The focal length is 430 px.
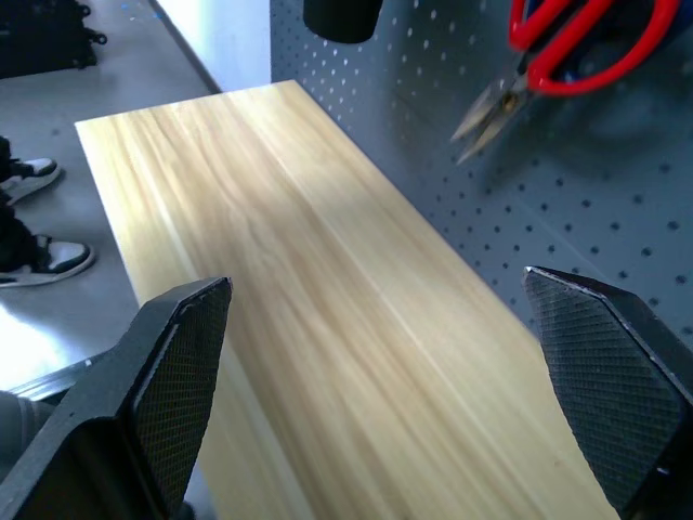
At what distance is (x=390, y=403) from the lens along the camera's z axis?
325 millimetres

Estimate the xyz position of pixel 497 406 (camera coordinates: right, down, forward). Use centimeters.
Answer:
(12.6, 12.0, 33.1)

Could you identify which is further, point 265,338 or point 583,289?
point 265,338

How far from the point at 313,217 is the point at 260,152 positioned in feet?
0.40

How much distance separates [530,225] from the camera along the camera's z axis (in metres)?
0.37

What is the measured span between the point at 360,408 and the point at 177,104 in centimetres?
45.1

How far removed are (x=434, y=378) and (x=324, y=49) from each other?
445mm

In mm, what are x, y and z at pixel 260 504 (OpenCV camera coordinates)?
(-50, 162, 273)

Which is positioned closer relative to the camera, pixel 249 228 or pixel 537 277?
pixel 537 277

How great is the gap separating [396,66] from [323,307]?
0.26 m

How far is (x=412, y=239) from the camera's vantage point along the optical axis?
44.3cm

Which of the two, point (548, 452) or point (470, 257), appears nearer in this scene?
point (548, 452)

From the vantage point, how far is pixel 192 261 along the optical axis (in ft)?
1.29

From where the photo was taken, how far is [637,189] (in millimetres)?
275

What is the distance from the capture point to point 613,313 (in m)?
0.07

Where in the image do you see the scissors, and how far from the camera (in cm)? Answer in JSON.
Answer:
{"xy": [575, 54], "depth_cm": 23.5}

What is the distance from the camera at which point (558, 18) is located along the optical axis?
228 millimetres

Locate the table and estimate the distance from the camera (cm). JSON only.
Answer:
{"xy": [303, 272], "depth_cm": 39.9}

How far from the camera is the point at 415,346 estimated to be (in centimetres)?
36.0
